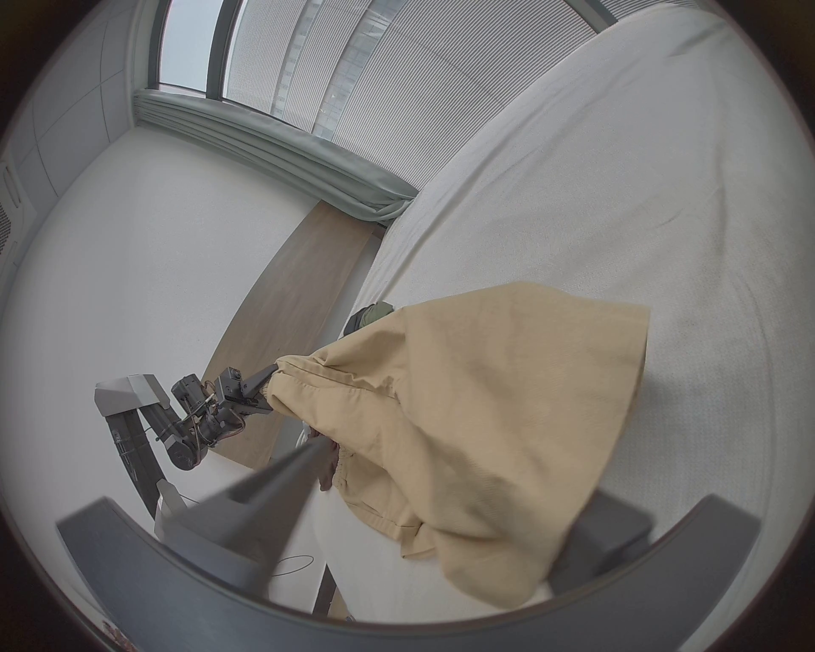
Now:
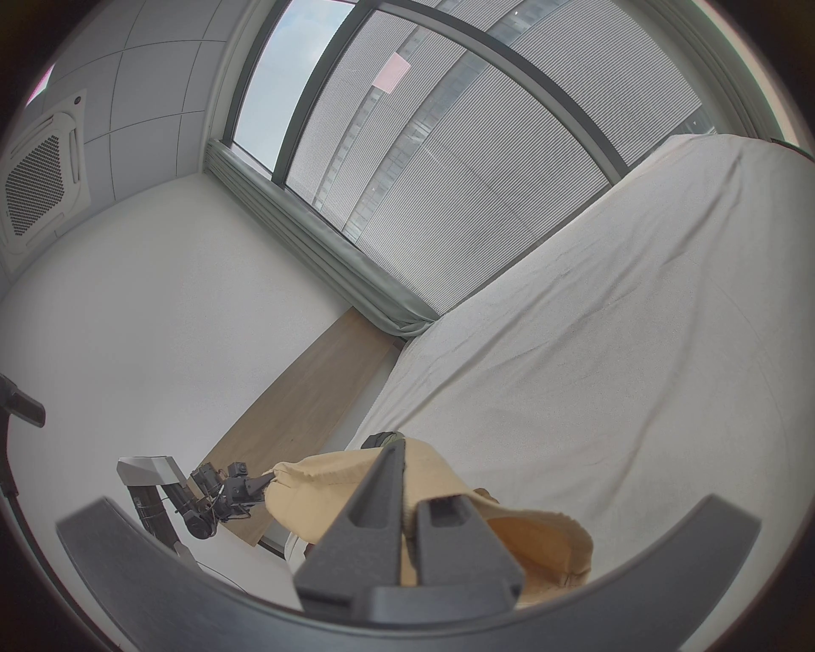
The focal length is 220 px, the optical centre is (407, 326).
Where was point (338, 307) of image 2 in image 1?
[306, 204]
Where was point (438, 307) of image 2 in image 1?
[417, 182]
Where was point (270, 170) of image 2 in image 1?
[202, 90]
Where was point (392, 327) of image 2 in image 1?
[368, 212]
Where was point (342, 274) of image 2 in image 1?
[301, 166]
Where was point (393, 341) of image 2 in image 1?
[372, 229]
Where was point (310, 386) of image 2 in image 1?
[288, 289]
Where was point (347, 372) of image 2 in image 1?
[325, 268]
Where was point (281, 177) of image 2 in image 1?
[216, 91]
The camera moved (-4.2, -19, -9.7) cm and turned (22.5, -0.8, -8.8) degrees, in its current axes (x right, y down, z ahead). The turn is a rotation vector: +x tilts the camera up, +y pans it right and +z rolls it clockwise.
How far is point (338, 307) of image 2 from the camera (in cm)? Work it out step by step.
Match in image 1: (306, 204)
Lens distortion: too large to triangulate
Depth ≈ 149.9 cm
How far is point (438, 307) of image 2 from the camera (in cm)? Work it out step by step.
Match in image 1: (417, 182)
Lens distortion: too large to triangulate
Depth ≈ 147.7 cm
